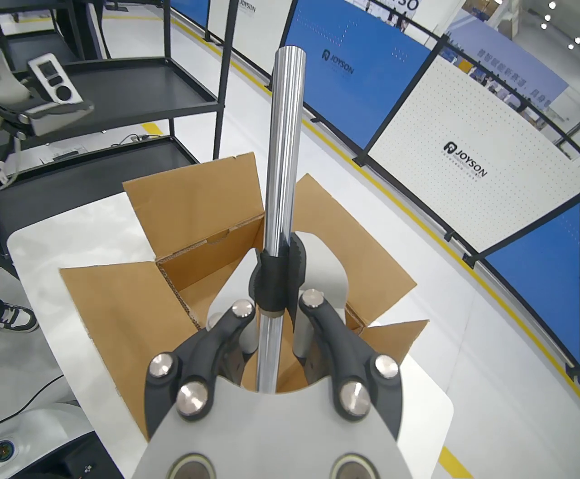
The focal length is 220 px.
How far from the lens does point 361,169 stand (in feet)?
7.04

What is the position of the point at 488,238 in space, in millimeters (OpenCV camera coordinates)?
(1779, -22, 1808)

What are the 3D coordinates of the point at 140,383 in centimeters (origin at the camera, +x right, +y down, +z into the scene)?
(-14.3, 14.2, 21.9)

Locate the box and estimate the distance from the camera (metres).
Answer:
(213, 209), 0.374 metres

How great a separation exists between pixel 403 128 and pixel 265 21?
1787 millimetres

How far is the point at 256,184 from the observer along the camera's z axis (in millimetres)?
417

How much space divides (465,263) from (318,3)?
8.698 ft

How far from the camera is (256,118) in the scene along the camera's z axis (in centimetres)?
203.7

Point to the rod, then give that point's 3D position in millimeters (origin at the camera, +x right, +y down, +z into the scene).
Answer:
(286,135), at (1, -49, 103)

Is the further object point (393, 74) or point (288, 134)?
point (393, 74)

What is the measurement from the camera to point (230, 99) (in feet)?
6.82

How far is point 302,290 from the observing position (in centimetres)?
9.2

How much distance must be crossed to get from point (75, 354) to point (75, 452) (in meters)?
0.38

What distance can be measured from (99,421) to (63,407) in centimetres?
37.0

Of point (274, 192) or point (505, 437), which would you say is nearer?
point (274, 192)

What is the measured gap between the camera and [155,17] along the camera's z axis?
2.57 meters

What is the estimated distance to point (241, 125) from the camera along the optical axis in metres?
1.91

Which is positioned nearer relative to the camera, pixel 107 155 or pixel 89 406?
pixel 89 406

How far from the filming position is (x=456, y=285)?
67.46 inches
